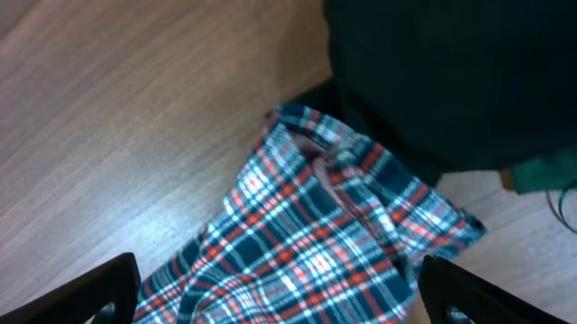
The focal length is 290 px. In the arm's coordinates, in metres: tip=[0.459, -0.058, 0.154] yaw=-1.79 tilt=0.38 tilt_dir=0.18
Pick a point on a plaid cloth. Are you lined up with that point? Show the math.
Plaid cloth: pixel (319, 238)
Going straight down, the gripper lands at: (308, 206)
Offset right in the image: about 0.007 m
Offset up in the image: about -0.024 m
Image right, in the arm's axes = (cos(yaw), sin(yaw)) = (cos(-1.79), sin(-1.79)) = (-0.217, -0.976)
Image up, in the arm's axes = (-sin(yaw), cos(yaw)) = (0.976, -0.217)
Move = offset right * image right + offset up * image up = 0.007 * (-0.217, -0.976) + (-0.024) * (0.976, -0.217) = (-0.025, -0.002) m
New position = tip + move = (0.459, -0.058) + (-0.025, -0.002) = (0.434, -0.060) m
Length of the move = sqrt((-0.025)^2 + (-0.002)^2) = 0.025 m
Lined up (within 0.02 m)? 0.025 >= 0.02, so no
